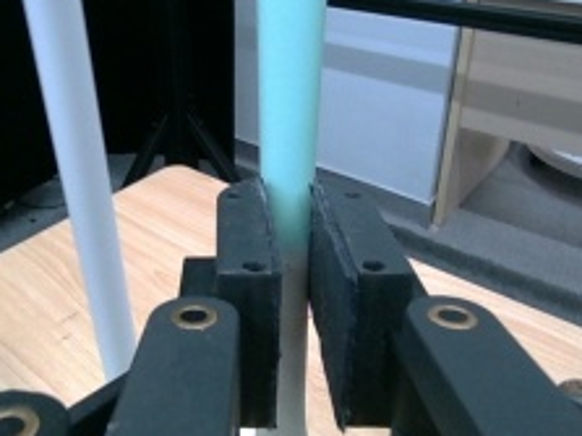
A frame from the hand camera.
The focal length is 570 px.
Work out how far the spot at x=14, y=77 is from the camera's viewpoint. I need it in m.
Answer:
It's about 1.503 metres away.
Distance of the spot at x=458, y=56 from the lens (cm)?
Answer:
That's 146.0 centimetres.
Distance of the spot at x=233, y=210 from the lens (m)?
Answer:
Its depth is about 0.093 metres.
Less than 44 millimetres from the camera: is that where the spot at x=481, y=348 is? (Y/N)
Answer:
N
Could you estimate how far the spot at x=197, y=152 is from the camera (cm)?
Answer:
Close to 174.4 centimetres.
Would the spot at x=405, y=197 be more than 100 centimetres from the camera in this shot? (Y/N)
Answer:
Y
